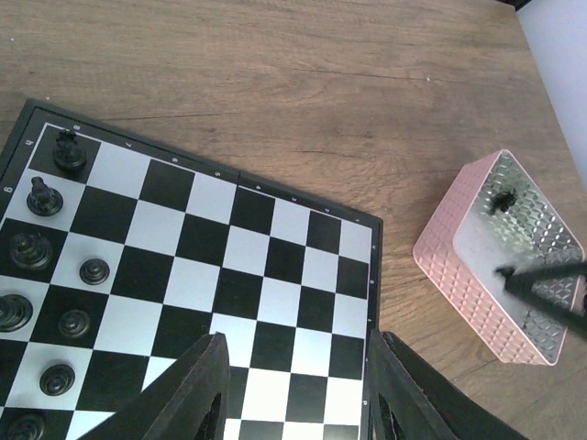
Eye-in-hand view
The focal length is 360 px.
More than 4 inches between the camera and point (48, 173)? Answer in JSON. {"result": true}
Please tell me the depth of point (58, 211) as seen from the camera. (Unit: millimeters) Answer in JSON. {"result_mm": 213}
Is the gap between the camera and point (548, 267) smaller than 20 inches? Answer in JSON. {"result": true}
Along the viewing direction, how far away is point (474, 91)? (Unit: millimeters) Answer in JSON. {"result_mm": 499}
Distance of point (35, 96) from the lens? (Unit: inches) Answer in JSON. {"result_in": 9.4}
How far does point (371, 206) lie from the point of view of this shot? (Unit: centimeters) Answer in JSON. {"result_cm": 35.4}
